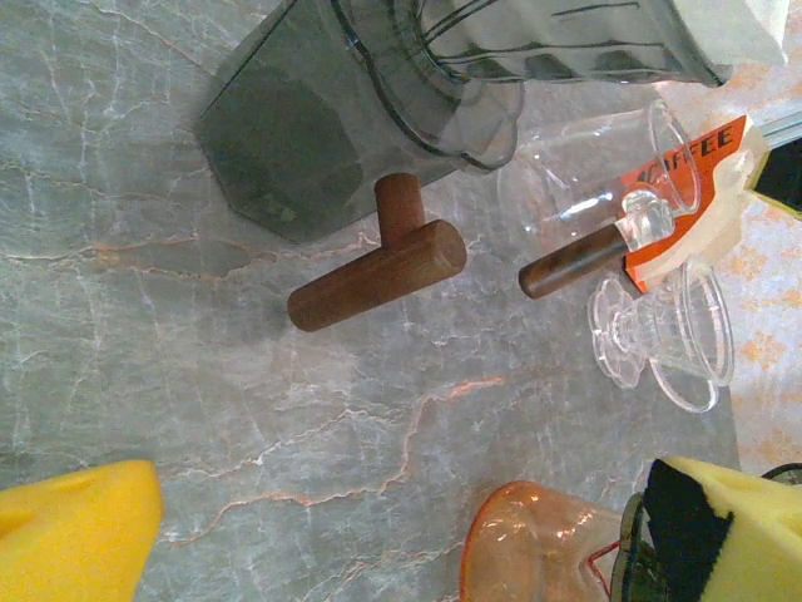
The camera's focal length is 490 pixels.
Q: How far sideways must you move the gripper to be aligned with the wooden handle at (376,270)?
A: Left by 0.9 centimetres
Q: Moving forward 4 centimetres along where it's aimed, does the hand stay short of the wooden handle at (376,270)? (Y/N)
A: Y
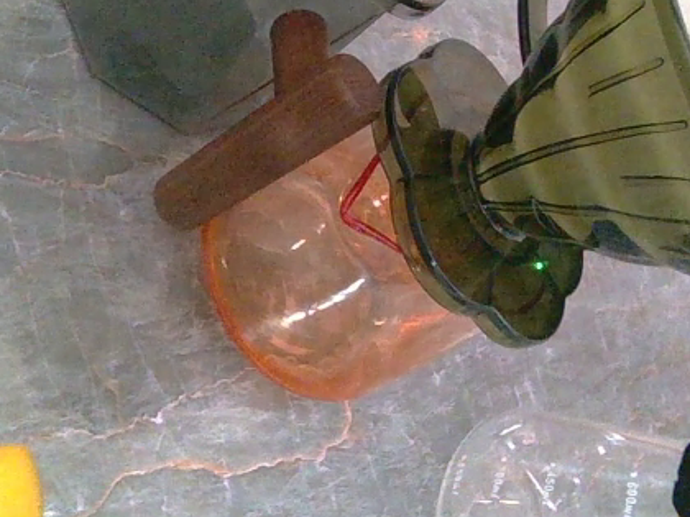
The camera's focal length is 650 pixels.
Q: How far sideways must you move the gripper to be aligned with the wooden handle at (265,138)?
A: Left by 2.5 centimetres
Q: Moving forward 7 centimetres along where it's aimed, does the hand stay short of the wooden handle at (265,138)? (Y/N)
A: Y
